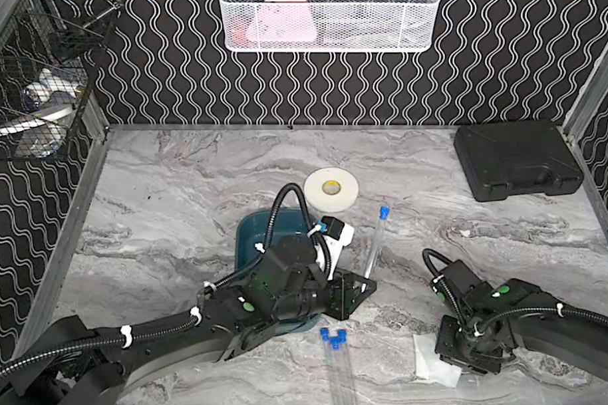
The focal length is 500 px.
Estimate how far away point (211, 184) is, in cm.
112.8
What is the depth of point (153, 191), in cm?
111.1
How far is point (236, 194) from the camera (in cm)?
110.8
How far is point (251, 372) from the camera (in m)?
0.866
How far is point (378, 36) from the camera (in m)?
0.916
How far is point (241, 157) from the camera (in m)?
1.177
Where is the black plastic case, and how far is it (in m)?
(501, 159), 1.110 m
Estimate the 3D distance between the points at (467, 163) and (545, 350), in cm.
58.2
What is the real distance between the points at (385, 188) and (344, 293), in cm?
44.3
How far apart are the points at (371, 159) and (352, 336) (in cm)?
43.6
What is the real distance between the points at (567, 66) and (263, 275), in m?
0.895
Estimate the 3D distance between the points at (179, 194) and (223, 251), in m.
0.190
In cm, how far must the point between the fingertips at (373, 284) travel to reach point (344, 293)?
10.8
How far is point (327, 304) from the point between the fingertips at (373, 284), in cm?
11.3
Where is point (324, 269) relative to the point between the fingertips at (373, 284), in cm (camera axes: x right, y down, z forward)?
-8.2, -4.4, -10.2
